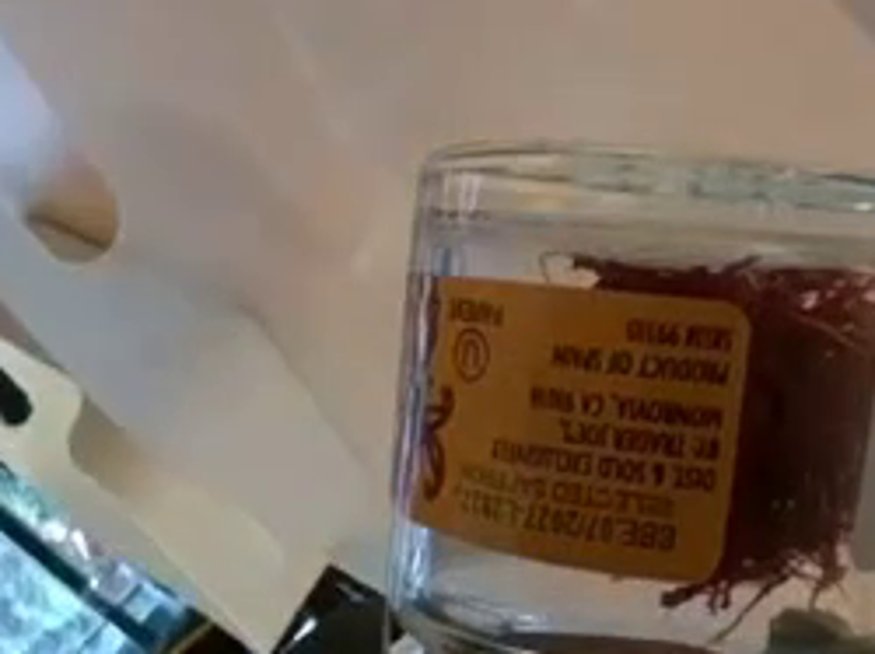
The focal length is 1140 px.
Which way should the gripper drift, left or right, to bump into the labelled spice jar?
[A] left [B] right
=> B
Suppose the picture is rotated 270 degrees clockwise. Is the labelled spice jar then in the top or bottom half?
[A] top [B] bottom
=> A
